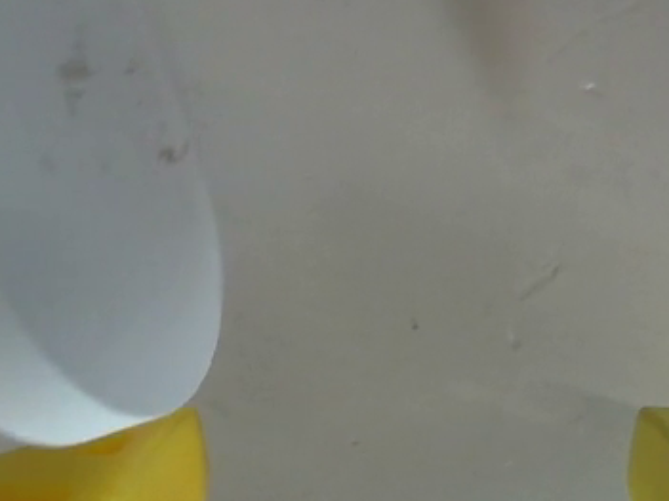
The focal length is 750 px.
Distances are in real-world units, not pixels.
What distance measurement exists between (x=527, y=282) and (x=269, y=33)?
48 mm

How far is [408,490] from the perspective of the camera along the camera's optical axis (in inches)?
4.55

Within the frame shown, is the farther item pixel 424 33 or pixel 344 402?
pixel 344 402

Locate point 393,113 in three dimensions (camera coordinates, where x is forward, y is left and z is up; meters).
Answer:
(0.096, -0.008, 0.018)

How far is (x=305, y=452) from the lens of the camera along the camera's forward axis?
116 millimetres

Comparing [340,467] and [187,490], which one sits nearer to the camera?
[187,490]

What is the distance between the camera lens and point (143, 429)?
87 mm

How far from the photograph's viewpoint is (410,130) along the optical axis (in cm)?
9.6

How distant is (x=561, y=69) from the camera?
91mm

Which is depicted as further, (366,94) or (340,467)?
(340,467)

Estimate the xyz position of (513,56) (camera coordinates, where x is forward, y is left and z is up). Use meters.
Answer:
(0.091, -0.023, 0.024)

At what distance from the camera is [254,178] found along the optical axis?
0.334 feet

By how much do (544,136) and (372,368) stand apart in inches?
1.61

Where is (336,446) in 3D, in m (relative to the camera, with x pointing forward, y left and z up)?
(0.115, -0.001, -0.029)

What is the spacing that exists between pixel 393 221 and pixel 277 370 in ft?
0.093

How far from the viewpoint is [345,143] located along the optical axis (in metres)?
0.098

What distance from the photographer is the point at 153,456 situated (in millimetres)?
83

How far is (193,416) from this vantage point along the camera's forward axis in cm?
9.5

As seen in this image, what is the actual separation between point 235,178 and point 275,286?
1.6 cm

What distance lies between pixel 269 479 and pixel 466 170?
0.185ft

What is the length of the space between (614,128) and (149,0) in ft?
0.202
